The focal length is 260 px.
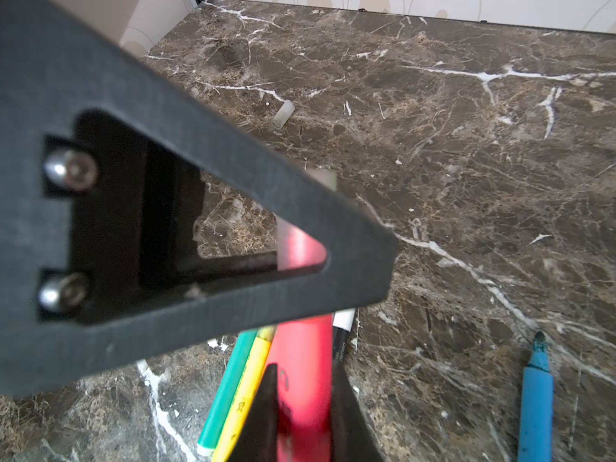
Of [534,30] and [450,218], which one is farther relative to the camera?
[534,30]

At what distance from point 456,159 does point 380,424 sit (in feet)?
0.770

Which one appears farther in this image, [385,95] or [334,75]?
[334,75]

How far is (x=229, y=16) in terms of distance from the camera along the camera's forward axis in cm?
51.7

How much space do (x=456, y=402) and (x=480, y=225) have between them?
13.7 centimetres

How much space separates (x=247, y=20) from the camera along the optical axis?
491mm

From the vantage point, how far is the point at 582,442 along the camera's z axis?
0.163m

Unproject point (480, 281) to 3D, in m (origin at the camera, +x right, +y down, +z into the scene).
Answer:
(0.141, 0.038, 0.215)

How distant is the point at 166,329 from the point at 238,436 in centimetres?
3.1

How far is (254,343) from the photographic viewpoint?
8.60 inches

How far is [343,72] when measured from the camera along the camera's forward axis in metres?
0.365

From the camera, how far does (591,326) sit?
7.38 inches

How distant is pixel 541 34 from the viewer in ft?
1.037

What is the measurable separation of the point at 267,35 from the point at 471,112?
1.178ft

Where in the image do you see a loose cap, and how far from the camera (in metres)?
[283, 113], 0.351 metres

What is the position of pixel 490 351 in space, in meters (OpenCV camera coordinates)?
(0.133, 0.082, 0.193)

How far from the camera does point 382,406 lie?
0.632ft

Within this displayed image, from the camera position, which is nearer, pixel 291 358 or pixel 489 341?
pixel 291 358
